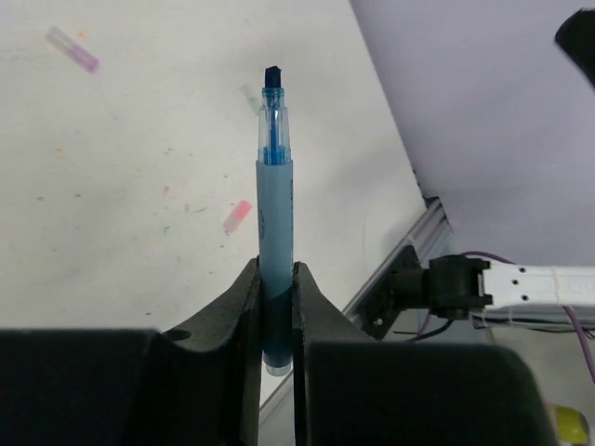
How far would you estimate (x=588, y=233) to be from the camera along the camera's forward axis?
0.653 meters

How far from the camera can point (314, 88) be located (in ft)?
1.788

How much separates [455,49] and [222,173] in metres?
0.512

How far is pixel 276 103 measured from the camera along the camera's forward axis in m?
0.097

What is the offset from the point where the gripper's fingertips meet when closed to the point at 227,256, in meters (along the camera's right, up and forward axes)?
(-0.068, -0.016, 0.241)

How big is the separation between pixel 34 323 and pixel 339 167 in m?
0.425

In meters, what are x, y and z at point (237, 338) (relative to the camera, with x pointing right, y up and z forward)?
(-0.012, -0.023, 0.075)

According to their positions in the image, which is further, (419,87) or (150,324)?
(419,87)

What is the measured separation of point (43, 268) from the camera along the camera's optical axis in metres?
0.271

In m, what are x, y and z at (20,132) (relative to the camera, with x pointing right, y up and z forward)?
(-0.210, 0.071, 0.274)

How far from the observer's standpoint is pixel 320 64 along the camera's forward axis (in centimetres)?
56.4

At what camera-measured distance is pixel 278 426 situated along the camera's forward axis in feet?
1.322

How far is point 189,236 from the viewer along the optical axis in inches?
14.23

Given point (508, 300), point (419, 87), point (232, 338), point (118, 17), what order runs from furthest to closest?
point (419, 87)
point (508, 300)
point (118, 17)
point (232, 338)

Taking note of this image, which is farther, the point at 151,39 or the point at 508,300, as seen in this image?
the point at 508,300

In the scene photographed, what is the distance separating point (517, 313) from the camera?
780 mm

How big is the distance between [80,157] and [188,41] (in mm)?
183

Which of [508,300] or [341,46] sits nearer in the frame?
[508,300]

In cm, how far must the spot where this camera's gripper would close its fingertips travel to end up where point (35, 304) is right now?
22.2

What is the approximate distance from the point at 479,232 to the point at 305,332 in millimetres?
797

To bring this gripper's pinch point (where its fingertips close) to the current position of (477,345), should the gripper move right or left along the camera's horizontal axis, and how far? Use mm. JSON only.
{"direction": "right", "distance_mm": 23}

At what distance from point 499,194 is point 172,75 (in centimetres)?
63.6

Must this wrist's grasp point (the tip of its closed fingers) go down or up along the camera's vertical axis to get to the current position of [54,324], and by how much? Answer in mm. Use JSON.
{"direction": "down", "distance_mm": 57}

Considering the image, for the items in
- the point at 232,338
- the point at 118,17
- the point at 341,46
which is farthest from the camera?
the point at 341,46

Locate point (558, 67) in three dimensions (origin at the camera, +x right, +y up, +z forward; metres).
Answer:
(0.419, 0.253, 0.575)

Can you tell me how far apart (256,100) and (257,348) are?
15.72 inches

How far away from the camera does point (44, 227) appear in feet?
0.904
